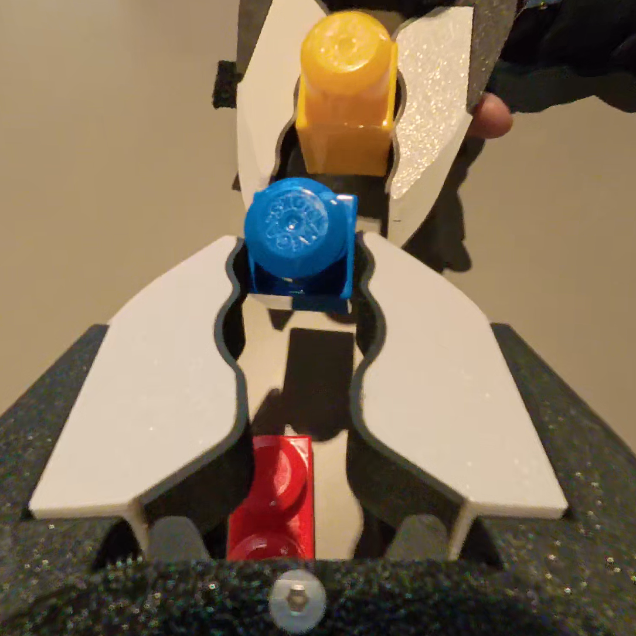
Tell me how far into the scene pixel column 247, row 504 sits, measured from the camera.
17.2 cm.
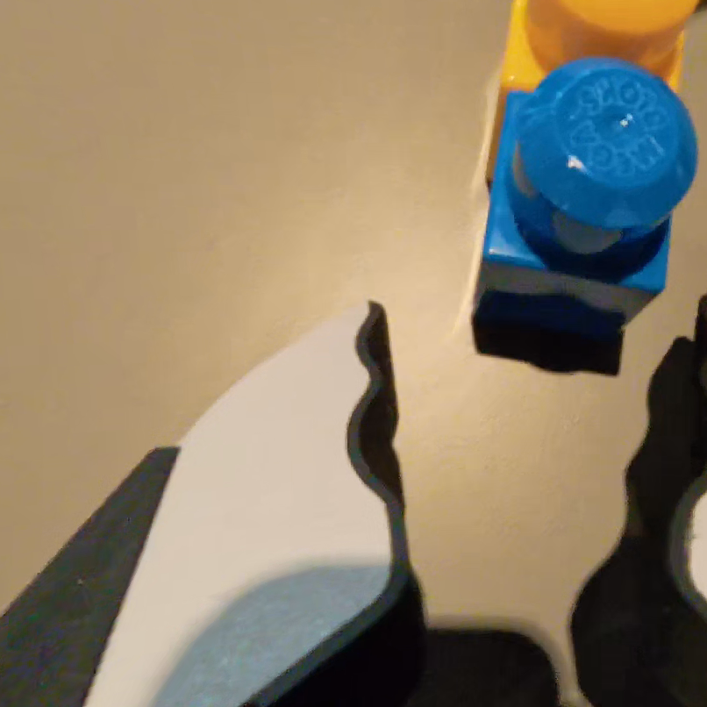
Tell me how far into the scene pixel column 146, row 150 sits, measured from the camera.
16.4 cm.
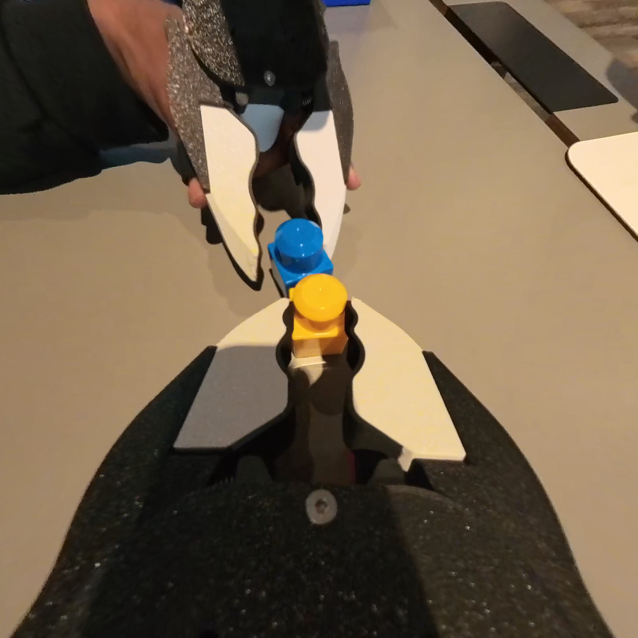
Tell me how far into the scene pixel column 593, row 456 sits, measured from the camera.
15.8 cm.
